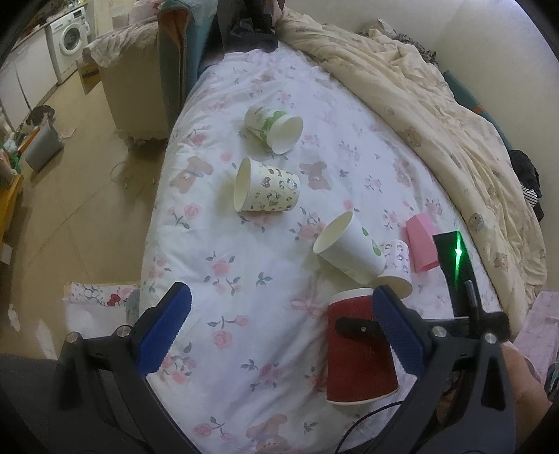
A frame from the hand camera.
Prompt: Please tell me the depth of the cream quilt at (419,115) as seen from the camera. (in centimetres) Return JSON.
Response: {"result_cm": 45.0}

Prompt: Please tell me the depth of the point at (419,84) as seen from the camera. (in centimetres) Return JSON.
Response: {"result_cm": 69.1}

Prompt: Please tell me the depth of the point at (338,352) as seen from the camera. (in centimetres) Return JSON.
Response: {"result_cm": 19.1}

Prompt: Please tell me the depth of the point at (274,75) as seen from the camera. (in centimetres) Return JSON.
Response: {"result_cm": 44.4}

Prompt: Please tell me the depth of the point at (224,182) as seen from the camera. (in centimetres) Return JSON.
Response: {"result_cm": 27.9}

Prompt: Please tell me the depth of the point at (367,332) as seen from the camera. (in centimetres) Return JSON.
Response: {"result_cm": 17.5}

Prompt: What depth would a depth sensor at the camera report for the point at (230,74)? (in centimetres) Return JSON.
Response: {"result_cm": 38.7}

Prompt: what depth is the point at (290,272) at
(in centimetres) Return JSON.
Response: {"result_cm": 26.1}

